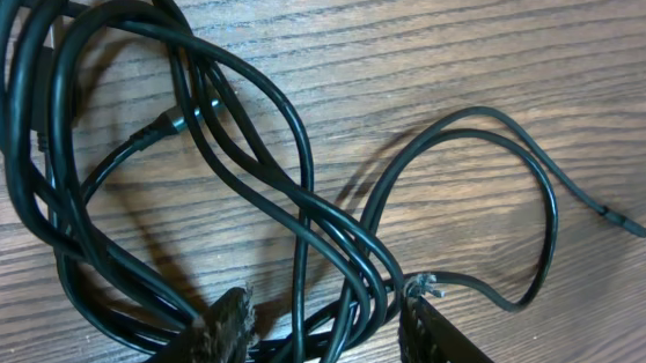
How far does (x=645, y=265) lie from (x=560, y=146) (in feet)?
0.403

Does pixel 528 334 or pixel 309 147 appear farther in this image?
pixel 528 334

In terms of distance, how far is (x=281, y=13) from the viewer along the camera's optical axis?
155mm

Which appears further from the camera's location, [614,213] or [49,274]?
[614,213]

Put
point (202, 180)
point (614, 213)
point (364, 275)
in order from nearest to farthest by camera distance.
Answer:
point (364, 275), point (202, 180), point (614, 213)

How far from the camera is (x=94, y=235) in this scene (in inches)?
4.19

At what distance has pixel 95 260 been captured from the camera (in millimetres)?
109

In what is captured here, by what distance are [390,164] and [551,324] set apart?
15.9cm

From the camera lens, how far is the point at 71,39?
9.5 cm

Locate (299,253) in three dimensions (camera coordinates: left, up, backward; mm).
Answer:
(10, -32, -167)

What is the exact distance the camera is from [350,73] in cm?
16.8

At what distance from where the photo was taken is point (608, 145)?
225mm

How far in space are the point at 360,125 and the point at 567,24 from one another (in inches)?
5.30

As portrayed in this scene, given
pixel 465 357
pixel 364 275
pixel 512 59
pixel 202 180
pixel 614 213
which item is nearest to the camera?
pixel 465 357

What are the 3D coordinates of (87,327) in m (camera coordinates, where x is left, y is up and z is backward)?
(0.094, -0.058, -0.151)

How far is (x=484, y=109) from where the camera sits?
191 mm

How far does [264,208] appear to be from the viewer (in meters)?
0.141

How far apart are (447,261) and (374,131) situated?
8.3cm

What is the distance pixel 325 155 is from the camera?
170 millimetres

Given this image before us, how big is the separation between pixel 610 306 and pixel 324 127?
23.7 centimetres

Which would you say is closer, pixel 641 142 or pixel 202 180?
pixel 202 180

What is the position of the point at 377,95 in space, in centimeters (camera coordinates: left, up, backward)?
(-2.6, 4.0, -17.3)

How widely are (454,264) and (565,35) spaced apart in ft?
0.460
